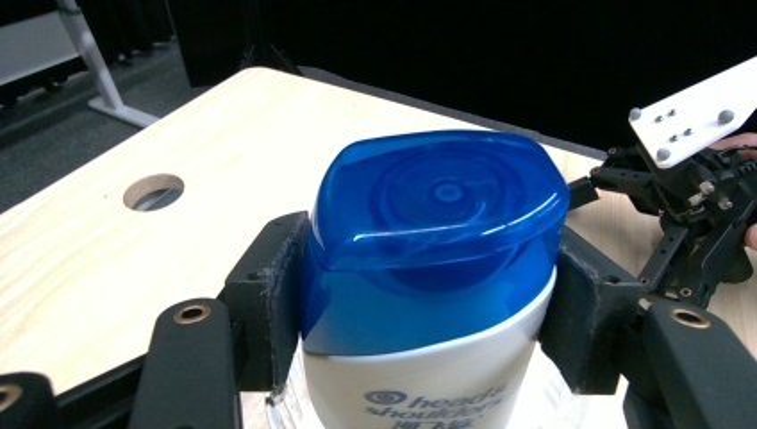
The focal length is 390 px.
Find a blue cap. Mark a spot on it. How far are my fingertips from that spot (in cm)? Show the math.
Where the fingertips would meet: at (411, 240), depth ≈ 11.4 cm
Blue cap: at (440, 210), depth ≈ 6.9 cm
Forward = object depth - fingertip depth = 6.9 - 11.4 = -4.5 cm
Right of the fingertips ≈ 0.1 cm
Down from the fingertips ≈ -0.8 cm
Total distance = sqrt(forward^2 + right^2 + down^2) = sqrt((-4.5)^2 + 0.1^2 + (-0.8)^2) = 4.6 cm
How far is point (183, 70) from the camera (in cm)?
183.7
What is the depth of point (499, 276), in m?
0.070
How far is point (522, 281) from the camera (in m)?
0.073
